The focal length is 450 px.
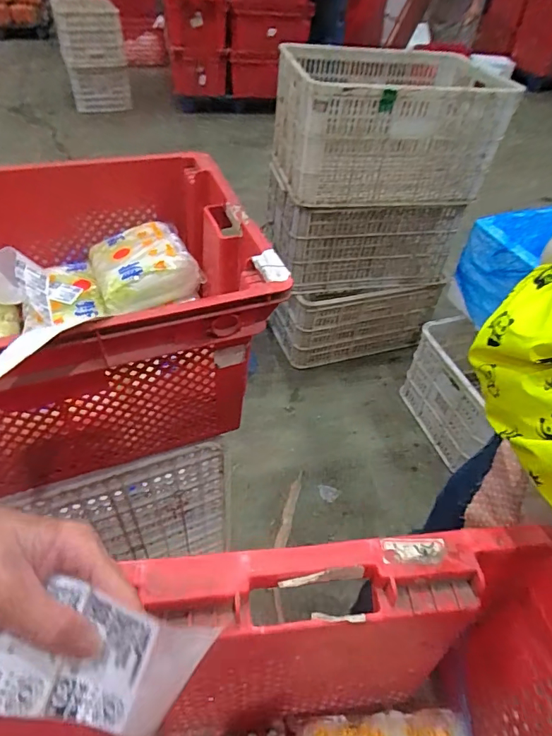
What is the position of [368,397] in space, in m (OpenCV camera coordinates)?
(0.333, 0.106, 1.627)

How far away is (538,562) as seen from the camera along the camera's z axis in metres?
0.363

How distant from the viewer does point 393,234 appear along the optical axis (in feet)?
4.600

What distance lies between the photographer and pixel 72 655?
22.2 cm

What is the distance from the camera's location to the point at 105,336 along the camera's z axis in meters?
0.503

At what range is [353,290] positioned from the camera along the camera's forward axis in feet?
4.990

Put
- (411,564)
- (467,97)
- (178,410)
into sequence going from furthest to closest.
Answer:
(467,97)
(178,410)
(411,564)

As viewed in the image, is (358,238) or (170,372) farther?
(358,238)

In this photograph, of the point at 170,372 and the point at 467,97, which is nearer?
the point at 170,372

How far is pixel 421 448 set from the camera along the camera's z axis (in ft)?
4.873

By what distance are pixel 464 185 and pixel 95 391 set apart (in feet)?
3.951

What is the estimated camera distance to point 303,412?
1568mm

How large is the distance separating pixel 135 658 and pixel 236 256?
1.797 ft

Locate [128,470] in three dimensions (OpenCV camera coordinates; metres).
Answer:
(-0.243, 0.170, 0.743)

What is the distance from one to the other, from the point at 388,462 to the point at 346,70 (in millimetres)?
1171

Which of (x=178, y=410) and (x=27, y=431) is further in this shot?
(x=178, y=410)

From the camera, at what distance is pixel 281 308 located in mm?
1719

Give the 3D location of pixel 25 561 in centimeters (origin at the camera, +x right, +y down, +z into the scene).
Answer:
(-12.1, 9.4, 21.7)

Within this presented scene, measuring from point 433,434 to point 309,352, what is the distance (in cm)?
51.8

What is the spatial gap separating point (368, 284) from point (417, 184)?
346mm

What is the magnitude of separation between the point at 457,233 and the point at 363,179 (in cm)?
38.0

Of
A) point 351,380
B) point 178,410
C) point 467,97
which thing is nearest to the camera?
point 178,410

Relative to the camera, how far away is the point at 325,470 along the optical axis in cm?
140.0
